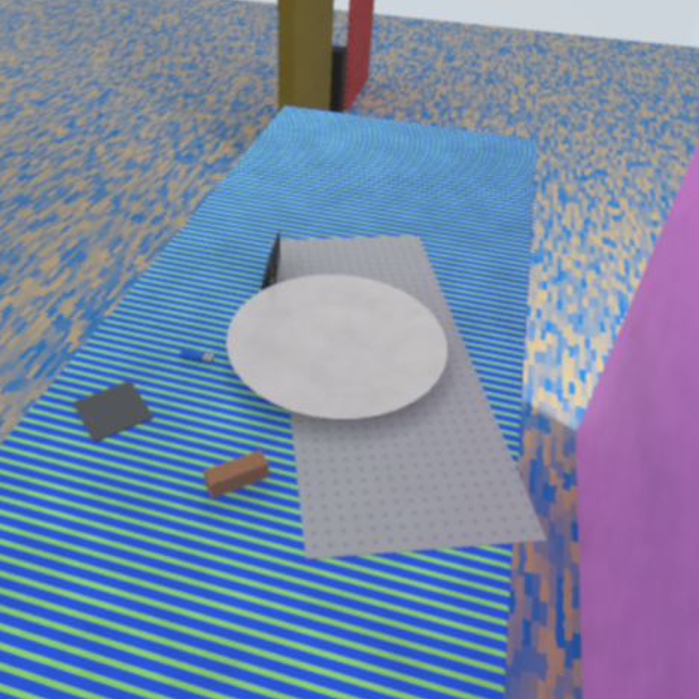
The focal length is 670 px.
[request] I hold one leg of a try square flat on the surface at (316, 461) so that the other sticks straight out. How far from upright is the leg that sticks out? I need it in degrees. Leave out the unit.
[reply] 0
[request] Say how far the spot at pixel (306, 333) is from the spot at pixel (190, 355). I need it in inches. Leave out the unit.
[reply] 5.8
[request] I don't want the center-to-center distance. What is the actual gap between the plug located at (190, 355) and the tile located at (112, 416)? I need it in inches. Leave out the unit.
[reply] 2.6
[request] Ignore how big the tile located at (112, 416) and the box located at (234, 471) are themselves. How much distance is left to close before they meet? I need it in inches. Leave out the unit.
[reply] 4.3
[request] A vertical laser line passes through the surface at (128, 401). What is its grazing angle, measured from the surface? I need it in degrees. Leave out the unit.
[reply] 90
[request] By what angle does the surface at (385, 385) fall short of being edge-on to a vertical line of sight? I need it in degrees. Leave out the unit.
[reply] 76
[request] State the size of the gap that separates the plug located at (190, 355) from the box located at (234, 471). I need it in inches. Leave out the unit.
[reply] 6.3
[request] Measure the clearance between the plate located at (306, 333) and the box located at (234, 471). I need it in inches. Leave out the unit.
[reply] 2.6
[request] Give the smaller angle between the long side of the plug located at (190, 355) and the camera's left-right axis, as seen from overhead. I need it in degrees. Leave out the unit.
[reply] 12
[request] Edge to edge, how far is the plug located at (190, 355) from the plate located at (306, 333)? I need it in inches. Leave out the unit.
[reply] 0.7
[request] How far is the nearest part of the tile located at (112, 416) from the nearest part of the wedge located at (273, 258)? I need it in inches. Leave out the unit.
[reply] 9.0
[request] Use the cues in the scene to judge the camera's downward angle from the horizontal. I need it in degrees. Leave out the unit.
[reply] 41
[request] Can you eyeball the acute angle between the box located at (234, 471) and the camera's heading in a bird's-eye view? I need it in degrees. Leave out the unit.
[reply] 57
